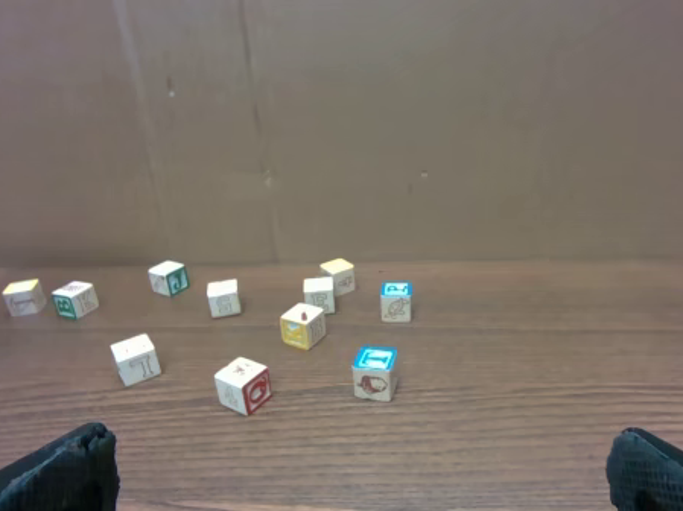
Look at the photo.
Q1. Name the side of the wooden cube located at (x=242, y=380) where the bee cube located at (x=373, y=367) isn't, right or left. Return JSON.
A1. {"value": "left"}

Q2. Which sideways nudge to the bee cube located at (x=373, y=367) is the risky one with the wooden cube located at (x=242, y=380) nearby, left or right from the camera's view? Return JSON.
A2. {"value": "left"}

